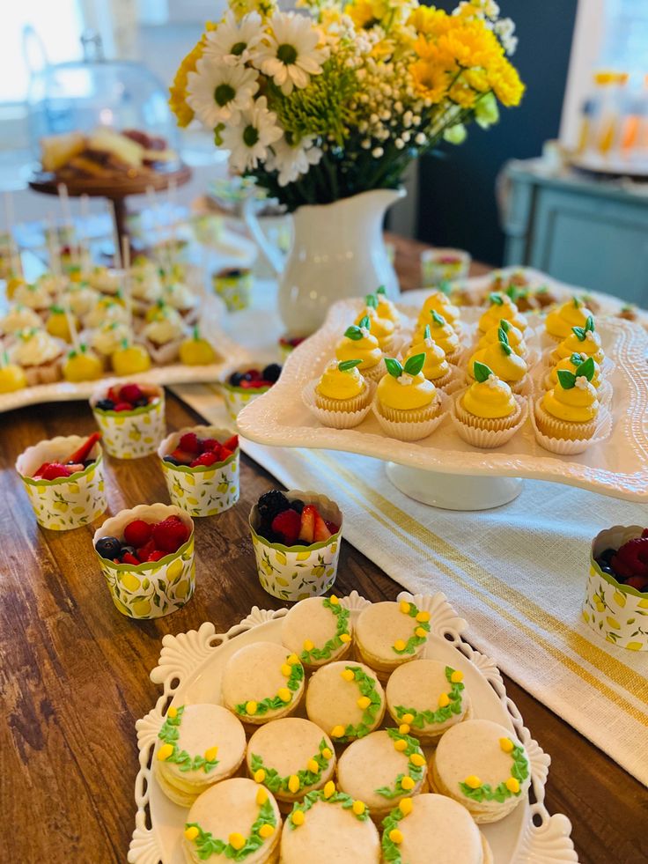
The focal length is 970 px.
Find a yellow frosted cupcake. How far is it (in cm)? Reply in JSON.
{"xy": [570, 406], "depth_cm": 64.1}
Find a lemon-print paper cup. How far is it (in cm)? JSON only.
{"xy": [151, 575], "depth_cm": 61.9}
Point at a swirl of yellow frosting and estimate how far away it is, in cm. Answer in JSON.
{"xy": [406, 392], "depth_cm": 65.2}
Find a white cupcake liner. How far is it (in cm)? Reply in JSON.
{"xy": [576, 444], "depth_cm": 63.8}
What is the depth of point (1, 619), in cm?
64.2
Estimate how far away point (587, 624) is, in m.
0.61
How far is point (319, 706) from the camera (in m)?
0.55
